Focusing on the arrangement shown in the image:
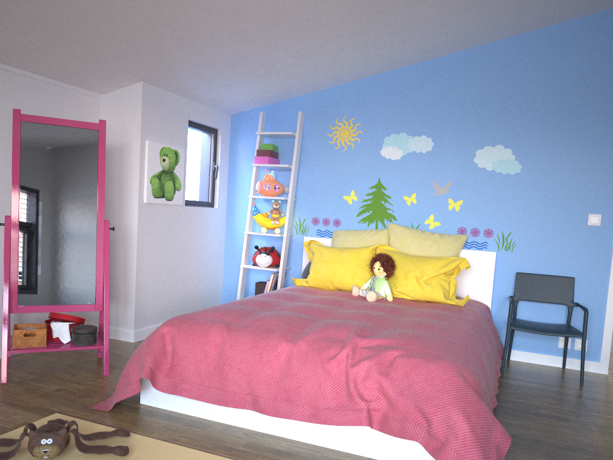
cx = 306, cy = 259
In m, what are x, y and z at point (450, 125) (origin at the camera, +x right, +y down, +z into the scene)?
(1.11, -1.03, 4.08)

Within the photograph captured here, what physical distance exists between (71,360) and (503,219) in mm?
3160

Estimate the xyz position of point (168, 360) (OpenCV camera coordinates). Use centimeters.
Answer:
(-66, 49, 255)

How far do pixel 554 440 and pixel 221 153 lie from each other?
343 centimetres

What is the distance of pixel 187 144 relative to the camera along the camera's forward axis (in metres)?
4.23

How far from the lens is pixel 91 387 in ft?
9.40

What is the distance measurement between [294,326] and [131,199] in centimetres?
183

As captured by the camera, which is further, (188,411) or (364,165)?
(364,165)

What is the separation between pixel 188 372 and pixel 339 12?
85.9 inches

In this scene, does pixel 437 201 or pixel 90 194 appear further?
pixel 437 201

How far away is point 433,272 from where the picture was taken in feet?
11.6

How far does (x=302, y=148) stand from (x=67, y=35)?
2.12 m

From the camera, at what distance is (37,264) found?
3.02 meters

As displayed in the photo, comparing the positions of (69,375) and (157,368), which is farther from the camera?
(69,375)

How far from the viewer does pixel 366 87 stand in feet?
14.2

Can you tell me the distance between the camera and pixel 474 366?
95.5 inches

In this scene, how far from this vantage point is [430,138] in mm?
4148

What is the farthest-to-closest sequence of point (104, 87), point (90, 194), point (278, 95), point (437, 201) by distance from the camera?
1. point (278, 95)
2. point (437, 201)
3. point (104, 87)
4. point (90, 194)

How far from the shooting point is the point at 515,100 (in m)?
3.90

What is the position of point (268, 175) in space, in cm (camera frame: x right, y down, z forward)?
(-32, -71, 446)

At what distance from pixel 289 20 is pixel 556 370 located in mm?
2973

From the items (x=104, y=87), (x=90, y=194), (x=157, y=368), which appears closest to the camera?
(x=157, y=368)

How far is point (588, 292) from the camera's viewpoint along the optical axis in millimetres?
3794
